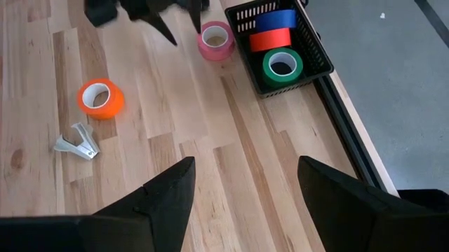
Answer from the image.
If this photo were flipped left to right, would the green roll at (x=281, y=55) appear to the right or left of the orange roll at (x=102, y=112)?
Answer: left
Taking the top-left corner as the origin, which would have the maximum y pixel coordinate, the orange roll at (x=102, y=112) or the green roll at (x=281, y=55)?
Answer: the orange roll
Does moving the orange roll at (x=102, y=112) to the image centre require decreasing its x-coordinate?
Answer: no
